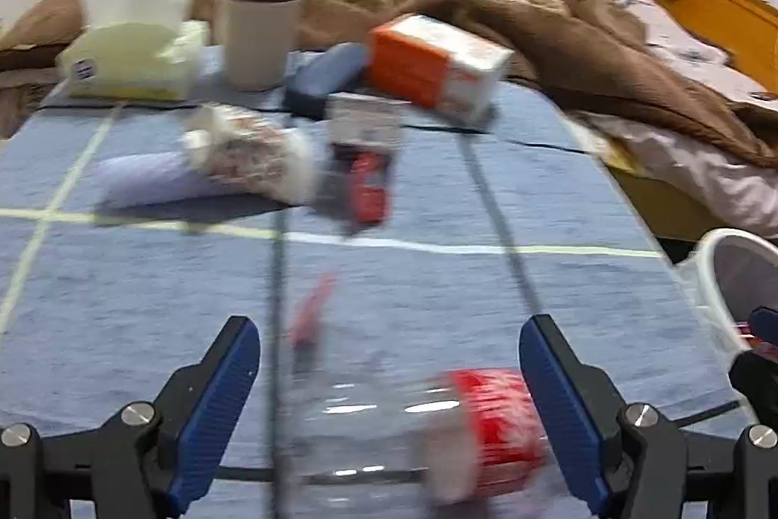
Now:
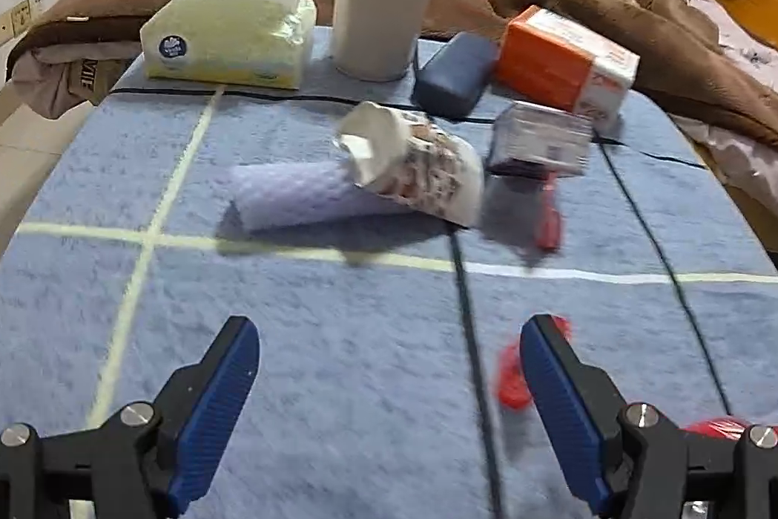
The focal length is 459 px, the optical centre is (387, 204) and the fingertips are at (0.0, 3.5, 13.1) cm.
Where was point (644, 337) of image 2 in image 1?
[461, 301]
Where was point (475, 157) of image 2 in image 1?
[307, 146]
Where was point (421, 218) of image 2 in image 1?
[255, 197]
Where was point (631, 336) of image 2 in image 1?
[445, 299]
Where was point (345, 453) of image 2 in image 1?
[154, 370]
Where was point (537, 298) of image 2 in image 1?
[347, 262]
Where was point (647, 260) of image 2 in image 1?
[485, 234]
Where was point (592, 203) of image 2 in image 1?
[434, 185]
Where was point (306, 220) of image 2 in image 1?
[160, 199]
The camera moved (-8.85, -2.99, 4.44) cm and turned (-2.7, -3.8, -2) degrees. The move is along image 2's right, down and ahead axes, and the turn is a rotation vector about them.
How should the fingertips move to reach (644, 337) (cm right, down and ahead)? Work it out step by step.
Match in image 1: (461, 301)
Lens distortion: too large to triangulate
Depth ≈ 23.0 cm
Right of the camera ≈ 15.1 cm
Down from the camera ≈ 7.8 cm
From the fingertips = (right, down, depth) - fingertips = (15.1, 7.8, 23.0) - (0.0, 3.5, 13.1) = (15.1, 4.3, 9.9) cm
Between the fingers? no
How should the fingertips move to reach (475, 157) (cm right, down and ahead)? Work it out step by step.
Match in image 1: (307, 146)
Lens distortion: small
Corrected for the turn = (307, 146) rotated by (2.7, 3.8, 2) degrees = (340, 122)
Shift in x = 340 - 475 = -135 px
Pixels from centre = 340 - 387 = -47 px
Depth = (focal length * move right - pixels from centre * move ahead) / shift = (459 * (-8.85) - (-47) * 4.44) / (-135) = (-4062.15 - (-208.68)) / (-135) = -3853.47 / (-135) = 28.5 cm
Right of the camera = (x - centre x) * depth / focal length = (475 - 387) * 28.5 / 459 = 5.5 cm
Down from the camera = (y - centre y) * depth / focal length = (157 - 204) * 28.5 / 459 = -2.9 cm
From the fingertips = (right, down, depth) - fingertips = (5.5, -2.9, 28.5) - (0.0, 3.5, 13.1) = (5.5, -6.4, 15.4) cm
Between the fingers? no
